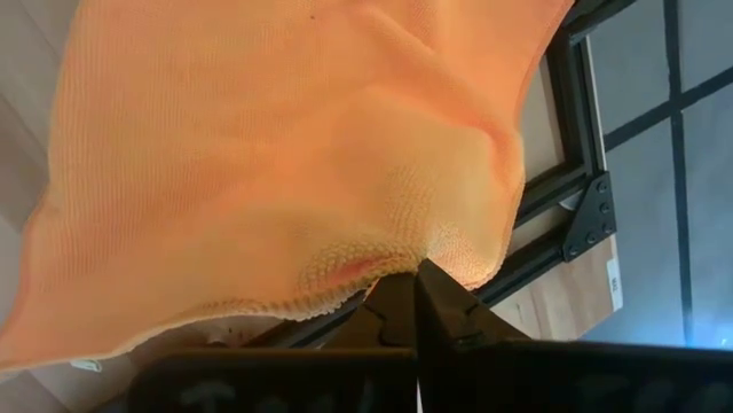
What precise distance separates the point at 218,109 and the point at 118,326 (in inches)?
5.21

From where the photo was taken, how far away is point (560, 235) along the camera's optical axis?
12.48 inches

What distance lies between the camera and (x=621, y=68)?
1.411 meters

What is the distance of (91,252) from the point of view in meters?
0.200

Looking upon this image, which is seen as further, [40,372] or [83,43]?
[40,372]

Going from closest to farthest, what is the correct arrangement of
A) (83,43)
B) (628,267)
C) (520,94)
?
1. (83,43)
2. (520,94)
3. (628,267)

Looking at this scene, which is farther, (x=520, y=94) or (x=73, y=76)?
(x=520, y=94)

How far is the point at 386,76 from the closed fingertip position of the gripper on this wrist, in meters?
0.142

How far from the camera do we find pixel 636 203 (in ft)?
5.426

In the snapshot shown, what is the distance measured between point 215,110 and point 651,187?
1990 millimetres

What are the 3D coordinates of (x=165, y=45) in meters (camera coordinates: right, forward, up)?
(-0.104, 0.190, 0.084)

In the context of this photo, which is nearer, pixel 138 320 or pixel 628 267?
pixel 138 320

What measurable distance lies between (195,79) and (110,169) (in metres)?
0.065

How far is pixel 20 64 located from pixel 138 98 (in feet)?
0.175

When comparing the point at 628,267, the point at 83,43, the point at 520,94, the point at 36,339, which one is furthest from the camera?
the point at 628,267

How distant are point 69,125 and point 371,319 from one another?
0.199m

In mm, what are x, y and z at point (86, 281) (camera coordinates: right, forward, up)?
(-154, 202, -40)

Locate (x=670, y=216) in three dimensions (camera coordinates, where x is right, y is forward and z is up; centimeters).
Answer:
(145.1, 177.0, -3.5)

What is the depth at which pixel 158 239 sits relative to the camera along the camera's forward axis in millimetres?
204

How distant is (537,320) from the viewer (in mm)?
356

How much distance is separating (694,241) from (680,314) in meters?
0.460

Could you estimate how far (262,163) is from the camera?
208mm

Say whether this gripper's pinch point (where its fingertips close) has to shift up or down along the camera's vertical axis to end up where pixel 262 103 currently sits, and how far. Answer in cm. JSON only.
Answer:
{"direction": "up", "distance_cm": 7.8}

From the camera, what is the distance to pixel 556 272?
346 millimetres

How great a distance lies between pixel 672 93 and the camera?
1.551 m

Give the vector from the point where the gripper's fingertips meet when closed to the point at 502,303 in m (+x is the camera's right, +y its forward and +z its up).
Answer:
(0.109, 0.222, -0.066)

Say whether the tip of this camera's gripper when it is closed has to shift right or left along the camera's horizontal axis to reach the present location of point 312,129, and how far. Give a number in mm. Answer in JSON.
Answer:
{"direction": "left", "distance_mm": 42}
